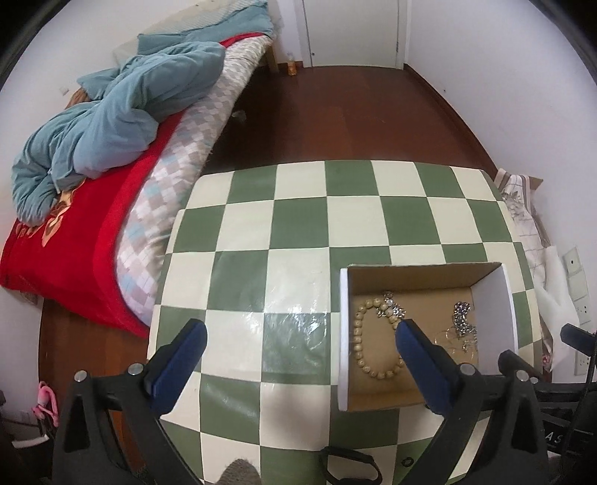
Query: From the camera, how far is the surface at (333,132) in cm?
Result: 105 centimetres.
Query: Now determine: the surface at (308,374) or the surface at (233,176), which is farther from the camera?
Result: The surface at (233,176).
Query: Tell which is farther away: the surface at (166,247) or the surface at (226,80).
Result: The surface at (226,80).
